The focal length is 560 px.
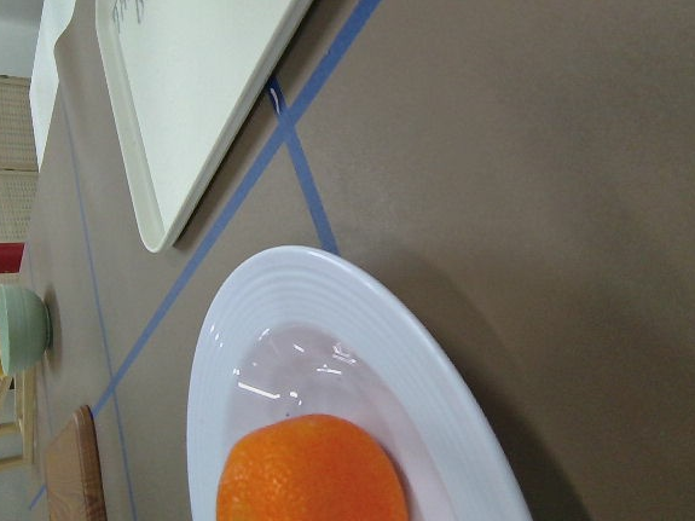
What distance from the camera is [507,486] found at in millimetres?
129

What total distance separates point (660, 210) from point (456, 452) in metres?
0.08

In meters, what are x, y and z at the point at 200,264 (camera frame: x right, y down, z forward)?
(-0.096, 0.002, 0.363)

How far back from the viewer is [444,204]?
190 millimetres

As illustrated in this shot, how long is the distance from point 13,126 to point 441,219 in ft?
7.87

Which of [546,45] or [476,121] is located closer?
[546,45]

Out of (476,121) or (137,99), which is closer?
(476,121)

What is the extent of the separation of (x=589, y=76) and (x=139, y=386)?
0.44 metres

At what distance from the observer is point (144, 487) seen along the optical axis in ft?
1.61

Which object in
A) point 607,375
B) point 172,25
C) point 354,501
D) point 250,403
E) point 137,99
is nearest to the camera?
point 607,375

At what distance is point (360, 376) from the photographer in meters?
0.20

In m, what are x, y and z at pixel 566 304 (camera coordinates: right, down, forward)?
(0.061, 0.012, 0.155)

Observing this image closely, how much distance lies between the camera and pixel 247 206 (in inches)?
12.03

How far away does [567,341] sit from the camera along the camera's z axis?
156mm

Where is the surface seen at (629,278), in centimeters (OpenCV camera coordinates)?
(7.1, 0.5, 14.1)

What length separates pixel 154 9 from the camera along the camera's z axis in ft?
1.31

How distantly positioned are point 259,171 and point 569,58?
6.99 inches

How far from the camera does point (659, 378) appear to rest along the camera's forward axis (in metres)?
0.14

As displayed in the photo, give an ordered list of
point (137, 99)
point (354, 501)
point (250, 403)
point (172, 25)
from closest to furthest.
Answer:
1. point (354, 501)
2. point (250, 403)
3. point (172, 25)
4. point (137, 99)

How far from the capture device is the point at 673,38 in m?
0.13

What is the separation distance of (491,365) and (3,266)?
1.26 meters

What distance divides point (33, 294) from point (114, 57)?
1.654 feet

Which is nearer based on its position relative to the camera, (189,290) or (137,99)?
(189,290)
